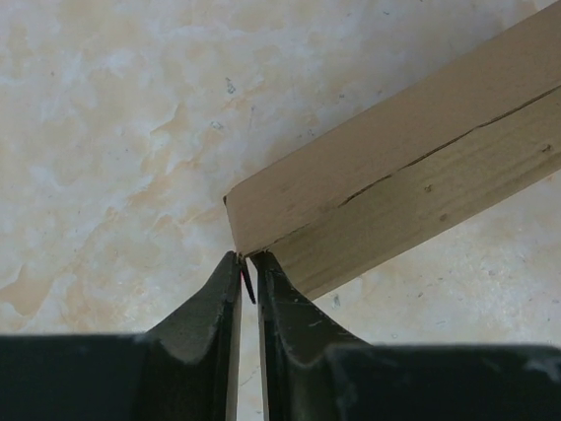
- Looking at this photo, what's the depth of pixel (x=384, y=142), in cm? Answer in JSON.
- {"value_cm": 15.1}
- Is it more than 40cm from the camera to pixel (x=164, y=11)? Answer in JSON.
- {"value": false}
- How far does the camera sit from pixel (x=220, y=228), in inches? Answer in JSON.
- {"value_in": 10.3}
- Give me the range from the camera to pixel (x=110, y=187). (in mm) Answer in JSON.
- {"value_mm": 264}
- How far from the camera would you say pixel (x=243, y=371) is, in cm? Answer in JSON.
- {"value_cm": 26.0}
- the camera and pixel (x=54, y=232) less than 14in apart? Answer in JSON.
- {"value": true}
